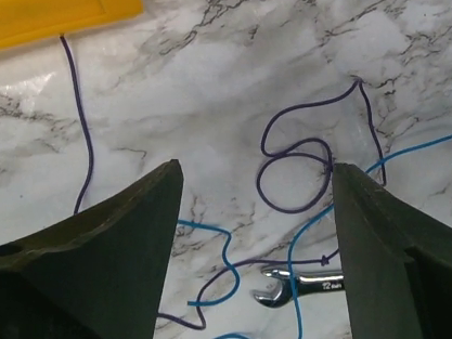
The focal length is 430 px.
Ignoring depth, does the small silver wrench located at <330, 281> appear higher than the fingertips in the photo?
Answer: nope
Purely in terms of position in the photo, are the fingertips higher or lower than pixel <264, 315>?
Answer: higher
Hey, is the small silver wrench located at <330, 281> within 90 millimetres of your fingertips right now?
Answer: nope
